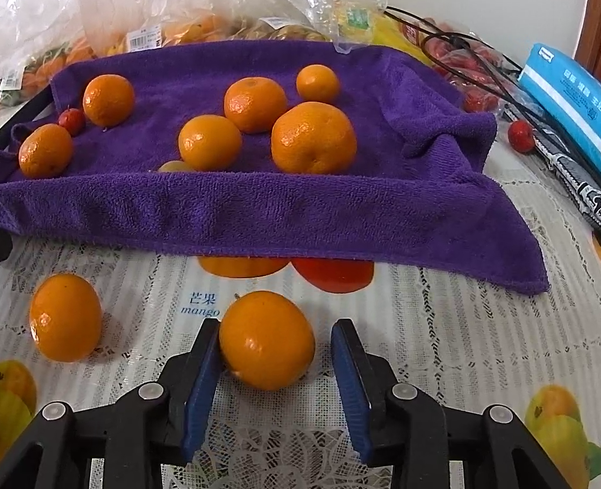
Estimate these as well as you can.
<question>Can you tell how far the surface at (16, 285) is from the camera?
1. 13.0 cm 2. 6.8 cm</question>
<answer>1</answer>
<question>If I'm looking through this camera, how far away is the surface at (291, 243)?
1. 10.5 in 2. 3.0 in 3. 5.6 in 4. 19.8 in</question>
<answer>3</answer>
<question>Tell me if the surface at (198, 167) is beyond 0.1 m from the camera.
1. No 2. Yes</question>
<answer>2</answer>
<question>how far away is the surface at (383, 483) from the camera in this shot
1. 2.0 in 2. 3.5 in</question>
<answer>2</answer>
